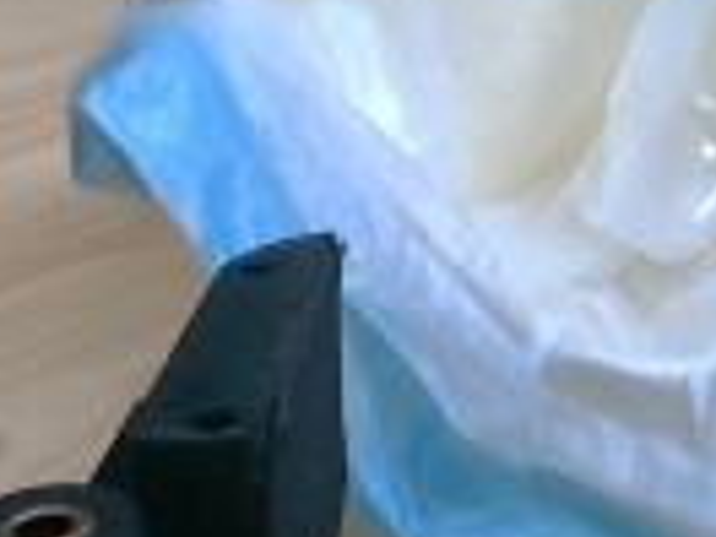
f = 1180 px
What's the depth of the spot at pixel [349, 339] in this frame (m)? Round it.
0.18
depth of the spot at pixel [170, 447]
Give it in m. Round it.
0.07
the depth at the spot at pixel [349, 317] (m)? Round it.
0.17
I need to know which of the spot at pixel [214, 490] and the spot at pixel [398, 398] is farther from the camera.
spot at pixel [398, 398]
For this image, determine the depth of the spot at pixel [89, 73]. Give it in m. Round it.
0.19
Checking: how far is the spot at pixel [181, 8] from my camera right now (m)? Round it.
0.19
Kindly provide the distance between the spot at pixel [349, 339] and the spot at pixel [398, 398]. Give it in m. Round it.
0.01
